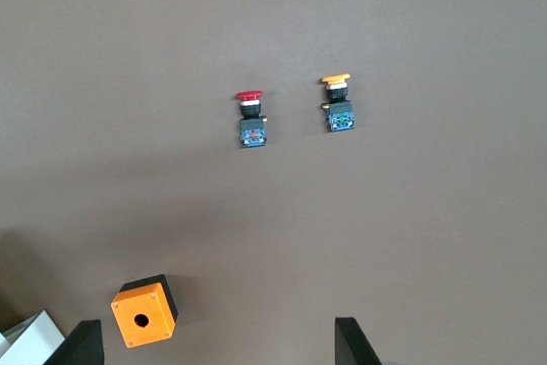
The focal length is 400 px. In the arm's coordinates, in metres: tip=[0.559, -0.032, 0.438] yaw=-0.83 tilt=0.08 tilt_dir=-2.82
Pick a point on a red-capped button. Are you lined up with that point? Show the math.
Red-capped button: at (253, 94)
Spot straight below the gripper: (244, 166)
Gap right in the picture ~ 0.013 m
Gap up in the picture ~ 0.106 m
Picture right, in the arm's axes = (cos(yaw), sin(yaw)) = (cos(-0.83), sin(-0.83)) = (0.675, -0.738)
Picture up, in the arm's axes = (-sin(yaw), cos(yaw)) = (0.738, 0.675)
Move = gap right * picture right + gap up * picture up = 0.013 * (0.675, -0.738) + 0.106 * (0.738, 0.675) = (0.087, 0.062) m
New position = tip + move = (0.559, -0.032) + (0.087, 0.062) = (0.646, 0.030) m
Distance to move = sqrt(0.087**2 + 0.062**2) = 0.107 m
Lined up (within 0.02 m)? 0.107 >= 0.02, so no
